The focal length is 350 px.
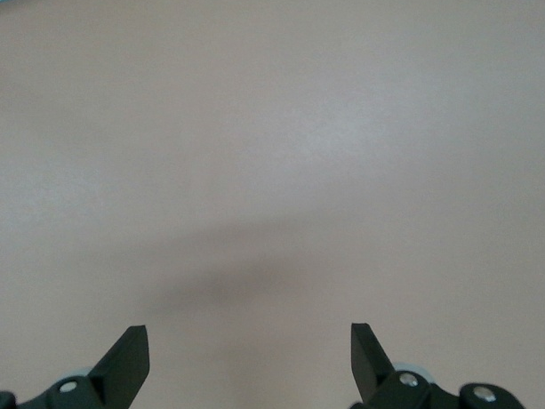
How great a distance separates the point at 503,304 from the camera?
0.562m

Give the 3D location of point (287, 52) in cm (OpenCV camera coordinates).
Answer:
(2.4, -24.7, 55.6)

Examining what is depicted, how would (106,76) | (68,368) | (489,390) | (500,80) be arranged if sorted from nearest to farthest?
(489,390) → (500,80) → (106,76) → (68,368)

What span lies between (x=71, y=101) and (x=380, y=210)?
0.559 metres

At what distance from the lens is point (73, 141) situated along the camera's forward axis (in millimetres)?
596

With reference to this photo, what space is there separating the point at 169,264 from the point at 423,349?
1.509ft

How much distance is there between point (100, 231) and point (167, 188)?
147mm

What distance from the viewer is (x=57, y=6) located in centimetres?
57.7

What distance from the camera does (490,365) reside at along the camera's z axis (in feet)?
1.878

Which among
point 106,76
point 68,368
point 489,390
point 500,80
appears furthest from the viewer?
point 68,368

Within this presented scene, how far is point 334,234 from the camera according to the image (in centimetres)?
57.6

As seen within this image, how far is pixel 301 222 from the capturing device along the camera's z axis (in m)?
0.579

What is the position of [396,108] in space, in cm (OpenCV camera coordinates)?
(19.9, -15.5, 55.0)

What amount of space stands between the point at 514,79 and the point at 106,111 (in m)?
0.665

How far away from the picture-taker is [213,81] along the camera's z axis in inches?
22.42

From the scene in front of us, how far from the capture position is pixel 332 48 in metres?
0.550

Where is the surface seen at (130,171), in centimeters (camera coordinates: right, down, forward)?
(-24.6, -5.8, 59.3)

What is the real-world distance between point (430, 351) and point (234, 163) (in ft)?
1.512

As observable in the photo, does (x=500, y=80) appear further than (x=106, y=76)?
No

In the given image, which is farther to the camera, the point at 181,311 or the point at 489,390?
the point at 181,311

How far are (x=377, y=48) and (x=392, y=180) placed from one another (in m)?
0.212

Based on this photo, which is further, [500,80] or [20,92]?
[20,92]

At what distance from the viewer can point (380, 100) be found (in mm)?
551
